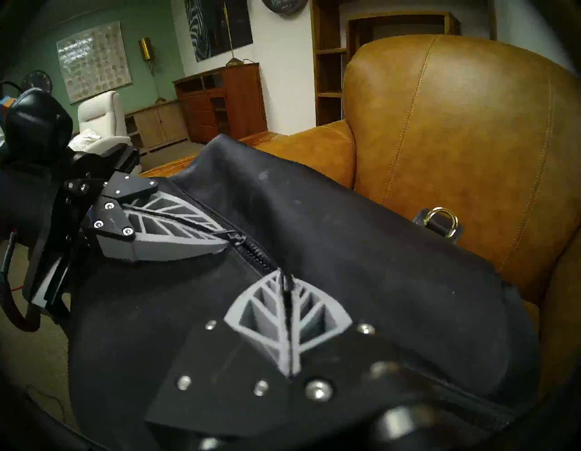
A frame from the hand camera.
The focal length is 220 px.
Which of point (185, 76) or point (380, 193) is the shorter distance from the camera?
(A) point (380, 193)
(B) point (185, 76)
A
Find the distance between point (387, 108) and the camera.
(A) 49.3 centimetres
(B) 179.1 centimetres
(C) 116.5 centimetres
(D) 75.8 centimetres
A
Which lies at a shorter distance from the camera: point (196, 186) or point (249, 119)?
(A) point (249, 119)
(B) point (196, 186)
B
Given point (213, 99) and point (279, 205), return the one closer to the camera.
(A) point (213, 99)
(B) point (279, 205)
B
